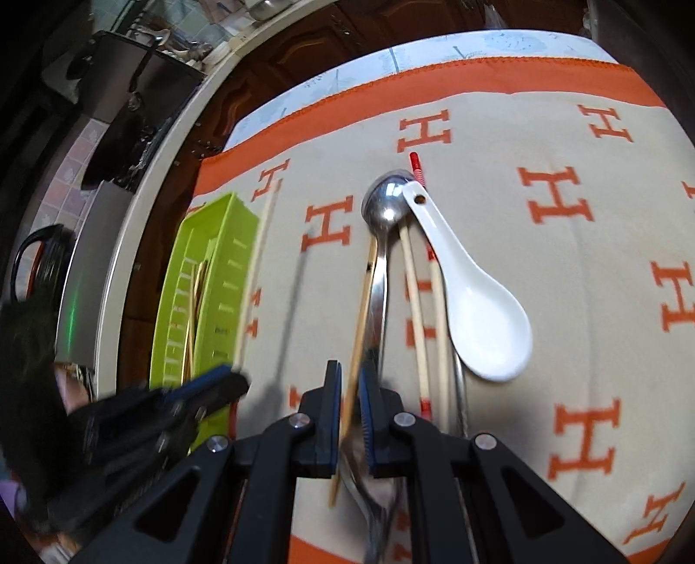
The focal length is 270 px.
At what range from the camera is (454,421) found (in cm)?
12.4

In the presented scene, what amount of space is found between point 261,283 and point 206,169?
0.979ft

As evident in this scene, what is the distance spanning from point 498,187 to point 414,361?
0.413 ft

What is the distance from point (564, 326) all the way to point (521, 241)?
0.056 metres

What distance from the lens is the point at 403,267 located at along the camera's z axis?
0.166 metres

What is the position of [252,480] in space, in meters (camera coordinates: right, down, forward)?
(-0.024, 0.046, 0.053)

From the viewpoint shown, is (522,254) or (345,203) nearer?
(522,254)

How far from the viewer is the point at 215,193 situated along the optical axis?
1.115ft

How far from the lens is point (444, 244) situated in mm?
140

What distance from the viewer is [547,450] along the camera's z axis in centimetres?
9.5

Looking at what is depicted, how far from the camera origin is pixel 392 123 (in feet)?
0.663

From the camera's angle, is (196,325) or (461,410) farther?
(196,325)

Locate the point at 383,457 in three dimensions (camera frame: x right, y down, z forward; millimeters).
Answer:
(10, 47, 68)

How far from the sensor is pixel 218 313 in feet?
0.677

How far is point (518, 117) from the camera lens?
14.3 centimetres

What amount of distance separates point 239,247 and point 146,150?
630 millimetres

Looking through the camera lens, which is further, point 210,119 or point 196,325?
point 210,119
